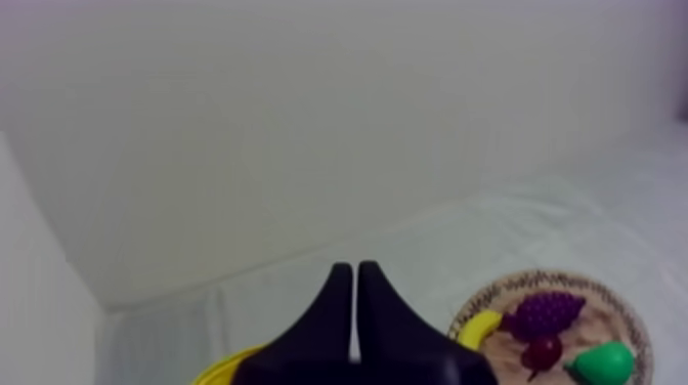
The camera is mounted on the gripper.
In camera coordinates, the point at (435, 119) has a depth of 729 mm.
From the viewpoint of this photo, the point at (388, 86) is 669 mm away.
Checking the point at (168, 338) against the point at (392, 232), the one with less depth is the point at (168, 338).
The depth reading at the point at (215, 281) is 734 mm.
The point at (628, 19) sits 758 mm from the camera.
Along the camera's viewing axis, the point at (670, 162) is 813 mm out.
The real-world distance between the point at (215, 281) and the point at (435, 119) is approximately 526 mm.
